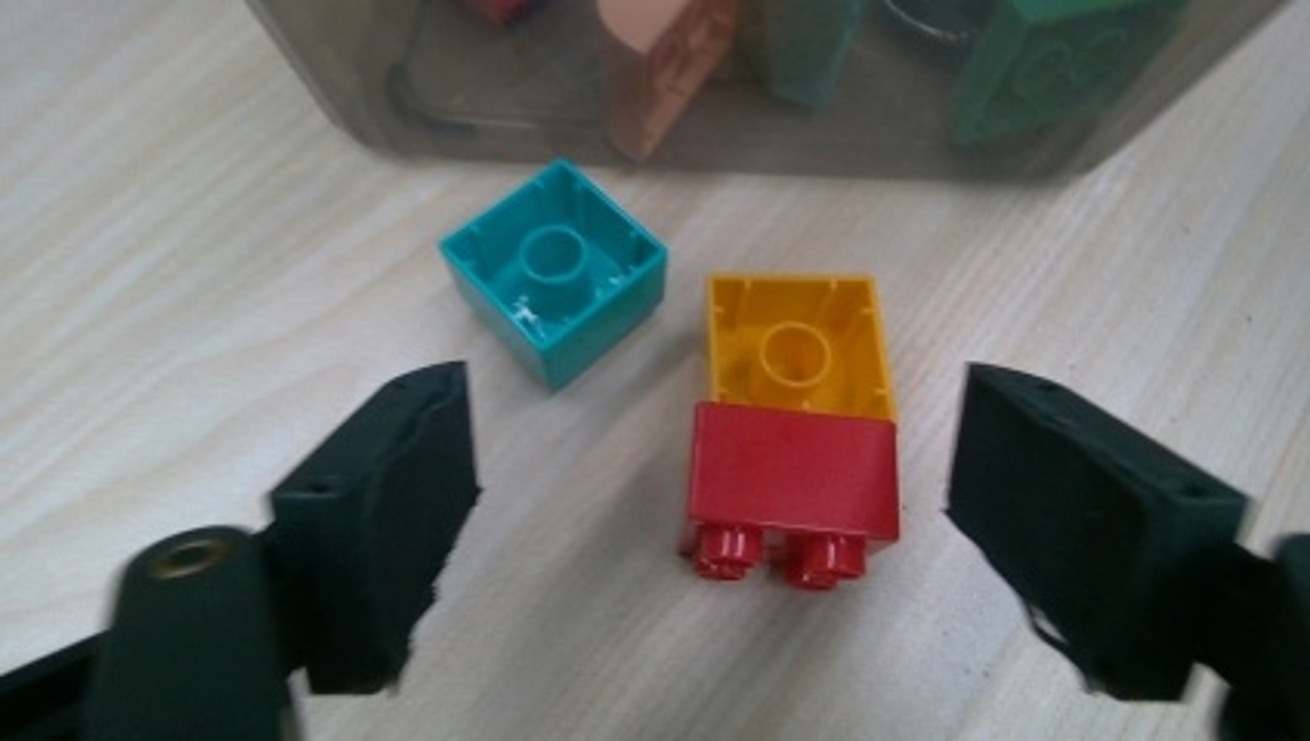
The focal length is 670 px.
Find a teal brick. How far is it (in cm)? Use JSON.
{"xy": [560, 270], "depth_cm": 13.8}
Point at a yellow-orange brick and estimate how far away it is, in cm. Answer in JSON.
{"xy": [801, 344], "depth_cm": 12.5}
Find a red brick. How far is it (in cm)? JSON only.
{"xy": [795, 477], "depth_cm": 10.3}
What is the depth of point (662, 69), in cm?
13.6
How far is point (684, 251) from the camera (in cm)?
15.5
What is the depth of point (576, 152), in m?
0.161
